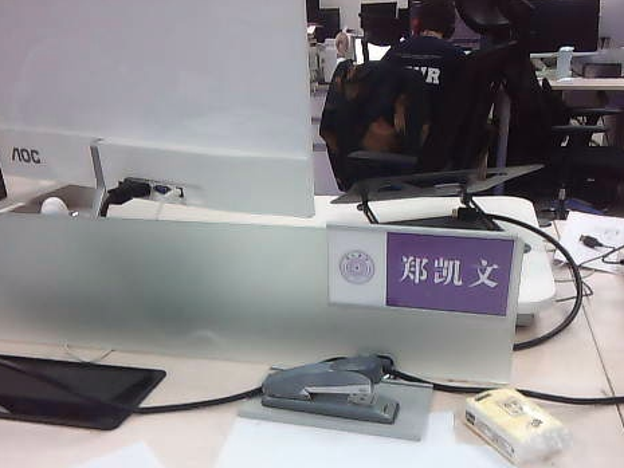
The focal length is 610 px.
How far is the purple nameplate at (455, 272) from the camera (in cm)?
59.0
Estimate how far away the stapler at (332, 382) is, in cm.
59.8
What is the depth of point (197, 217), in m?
0.794
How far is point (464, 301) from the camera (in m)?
0.603
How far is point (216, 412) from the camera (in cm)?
60.5
